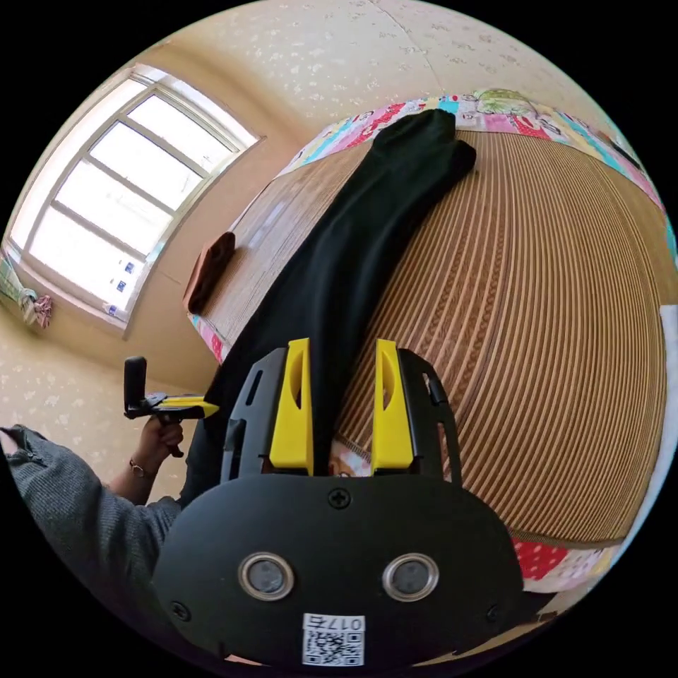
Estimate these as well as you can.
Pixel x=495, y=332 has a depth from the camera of 5.5 inches.
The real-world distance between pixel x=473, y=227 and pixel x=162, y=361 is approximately 69.9 inches.
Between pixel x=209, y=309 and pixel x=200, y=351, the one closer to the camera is pixel x=209, y=309.
